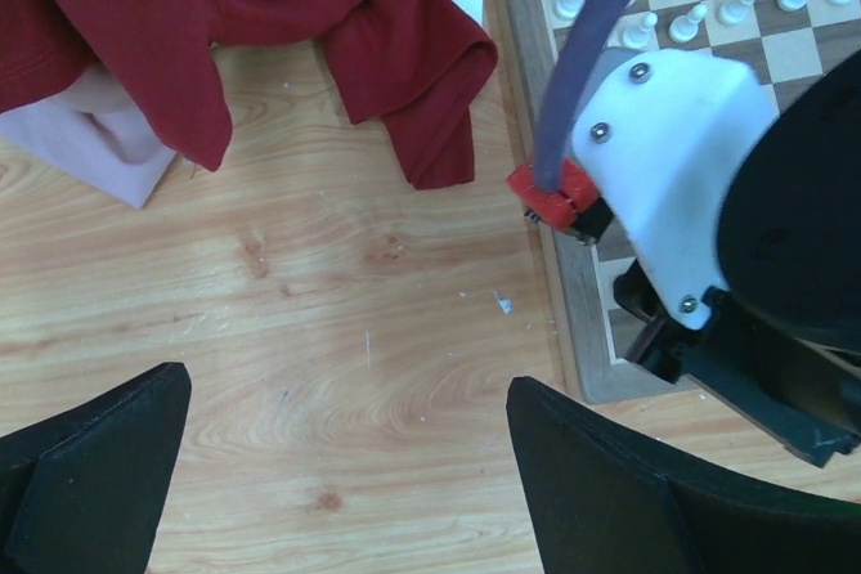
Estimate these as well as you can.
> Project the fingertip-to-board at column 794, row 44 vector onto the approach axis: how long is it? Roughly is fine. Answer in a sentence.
It's 265 mm.
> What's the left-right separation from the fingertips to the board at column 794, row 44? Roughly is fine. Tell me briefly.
Just about 268 mm to the right.
